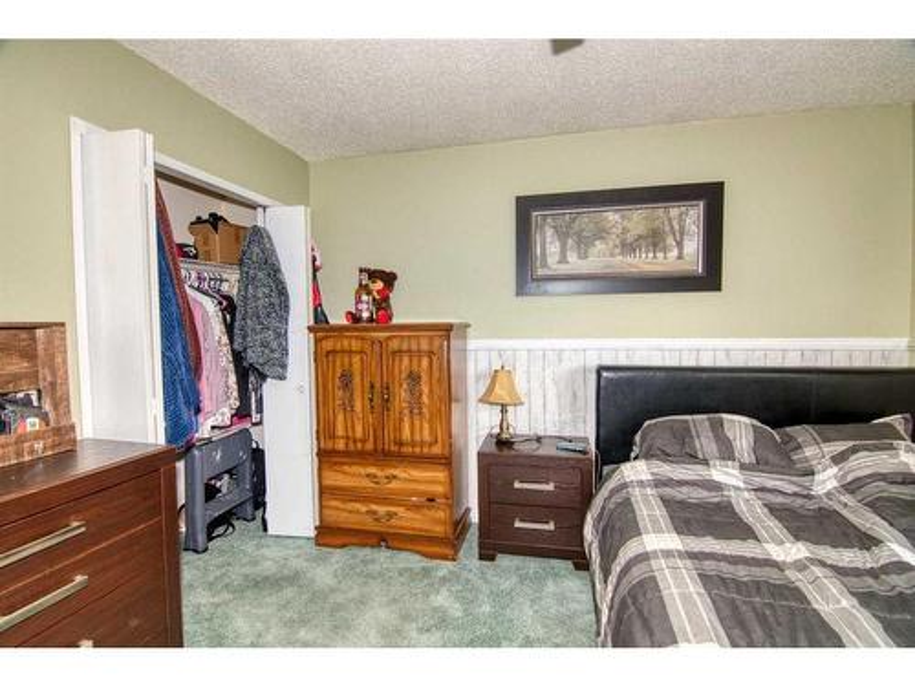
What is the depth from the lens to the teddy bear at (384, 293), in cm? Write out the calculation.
Opposite edges: (382, 269), (382, 323)
Actual span across the line of sight ≈ 34.7 cm
Span in pixels = 323 - 269 = 54 px
Focal length ≈ 440 px
Distance = focal length × actual span / span in pixels = 440 × 34.7 / 54 = 282.7 cm
